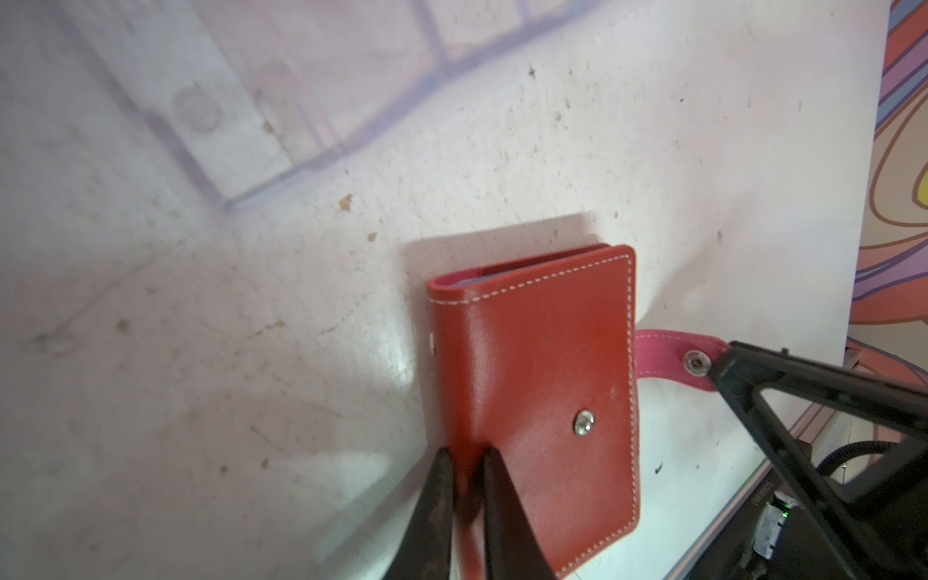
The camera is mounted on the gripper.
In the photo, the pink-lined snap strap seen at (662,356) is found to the right of the gripper.
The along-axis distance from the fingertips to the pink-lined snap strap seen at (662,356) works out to 44 mm.
